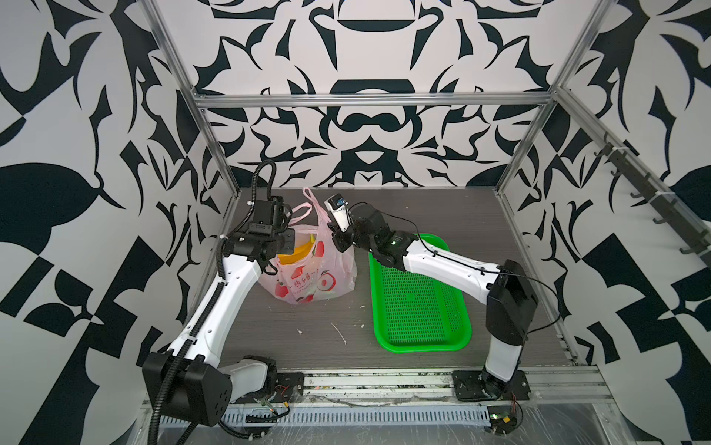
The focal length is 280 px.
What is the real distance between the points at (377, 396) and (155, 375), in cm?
55.3
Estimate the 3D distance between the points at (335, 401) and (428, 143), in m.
0.93
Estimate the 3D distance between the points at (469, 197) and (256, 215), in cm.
95.6
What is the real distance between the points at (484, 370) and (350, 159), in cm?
85.6
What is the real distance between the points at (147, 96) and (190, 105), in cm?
20.3
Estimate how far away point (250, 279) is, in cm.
50.9
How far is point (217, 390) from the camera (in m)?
0.42
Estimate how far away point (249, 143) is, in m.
1.11
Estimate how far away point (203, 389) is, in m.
0.38
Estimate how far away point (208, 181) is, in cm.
109.9
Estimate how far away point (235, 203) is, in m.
1.25
